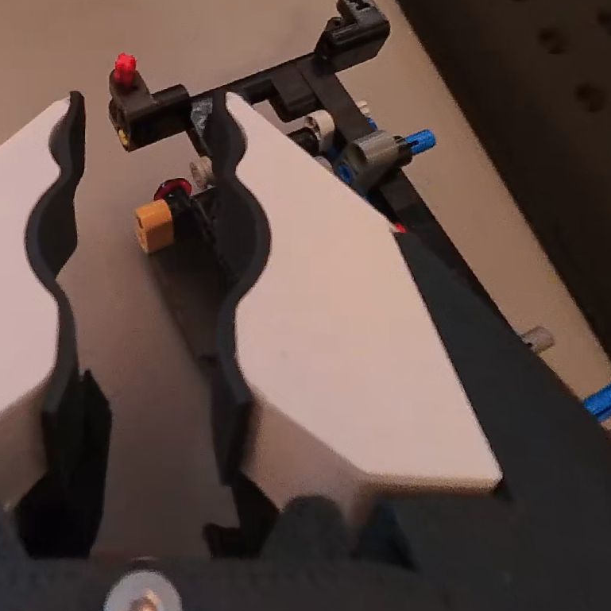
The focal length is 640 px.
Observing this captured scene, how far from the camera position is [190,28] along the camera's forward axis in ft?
0.652

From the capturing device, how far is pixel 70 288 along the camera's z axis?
172 millimetres

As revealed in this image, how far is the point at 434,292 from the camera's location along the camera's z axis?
0.091 metres

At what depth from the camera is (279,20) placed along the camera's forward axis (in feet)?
0.690

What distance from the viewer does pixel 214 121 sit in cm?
12.4

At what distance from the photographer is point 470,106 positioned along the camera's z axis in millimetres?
221

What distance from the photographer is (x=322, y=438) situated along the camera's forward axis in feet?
0.237

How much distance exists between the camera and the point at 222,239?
110 millimetres
